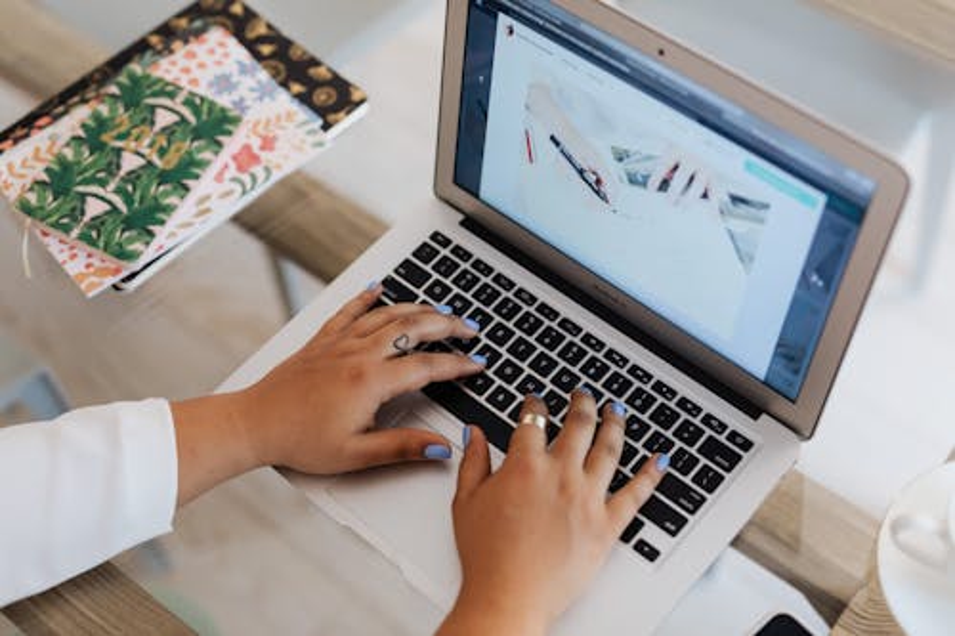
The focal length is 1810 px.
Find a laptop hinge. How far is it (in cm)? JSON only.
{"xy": [610, 316], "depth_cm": 126.5}
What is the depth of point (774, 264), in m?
1.133
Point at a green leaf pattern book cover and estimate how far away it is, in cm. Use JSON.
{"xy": [130, 165], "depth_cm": 136.6}
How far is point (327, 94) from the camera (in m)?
1.417
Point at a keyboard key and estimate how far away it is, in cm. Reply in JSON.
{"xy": [470, 411], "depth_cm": 122.7}
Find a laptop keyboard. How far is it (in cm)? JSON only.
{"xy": [558, 373], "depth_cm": 123.7}
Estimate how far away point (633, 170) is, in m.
1.172
